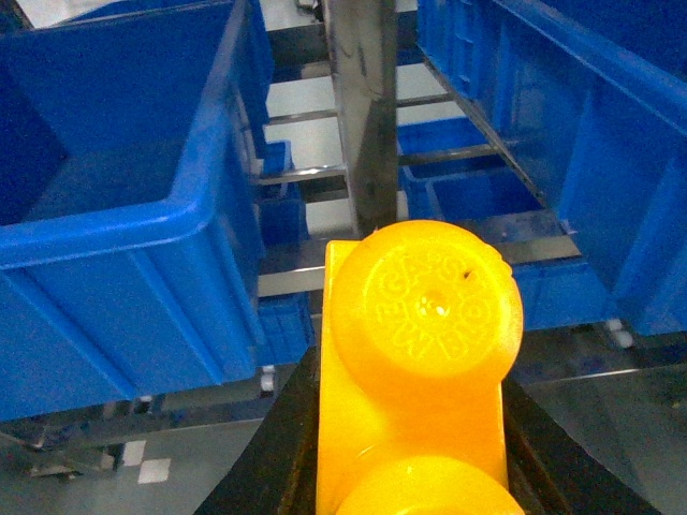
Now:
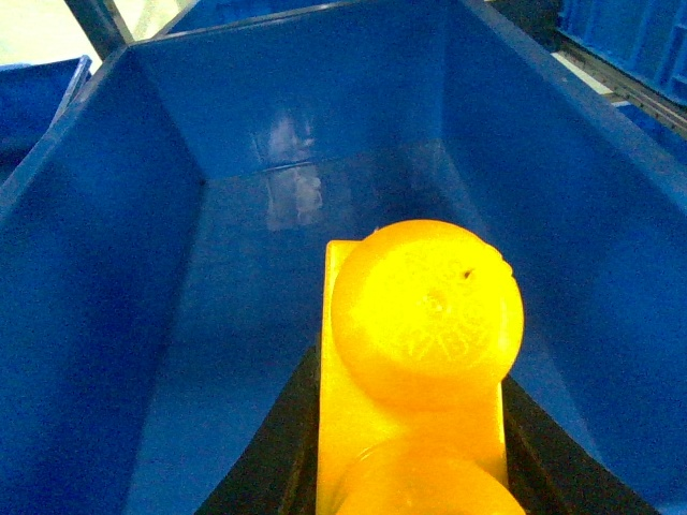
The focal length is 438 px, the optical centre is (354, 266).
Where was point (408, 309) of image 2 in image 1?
moved
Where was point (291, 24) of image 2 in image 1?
[107, 29]
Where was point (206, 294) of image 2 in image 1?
hidden
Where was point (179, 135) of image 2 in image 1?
[29, 118]
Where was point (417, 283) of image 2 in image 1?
moved
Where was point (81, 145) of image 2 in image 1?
out of view
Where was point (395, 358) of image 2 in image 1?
moved
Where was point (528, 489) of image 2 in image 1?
on the gripper
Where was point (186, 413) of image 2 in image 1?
out of view
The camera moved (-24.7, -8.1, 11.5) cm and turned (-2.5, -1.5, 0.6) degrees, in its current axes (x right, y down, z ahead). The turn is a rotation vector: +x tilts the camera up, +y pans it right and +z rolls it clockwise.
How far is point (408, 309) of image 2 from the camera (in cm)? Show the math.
Match in image 1: it moved, so can't triangulate
Estimated depth ≈ 6.3 cm
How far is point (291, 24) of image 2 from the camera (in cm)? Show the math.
Match in image 1: (107, 29)
Lens distortion: small
Without the rotation = (107, 29) rotated by (2.5, 1.5, -0.6) degrees = (113, 10)
Parallax in x = 113 - 291 = -178 px
Pixels from centre = 113 - 354 = -241 px
Depth = (focal length · move right - pixels from centre · move ahead) / parallax = (438 · (-24.7) - (-241) · 11.5) / (-178) = (-10818.6 - (-2771.5)) / (-178) = -8047.1 / (-178) = 45.2 cm
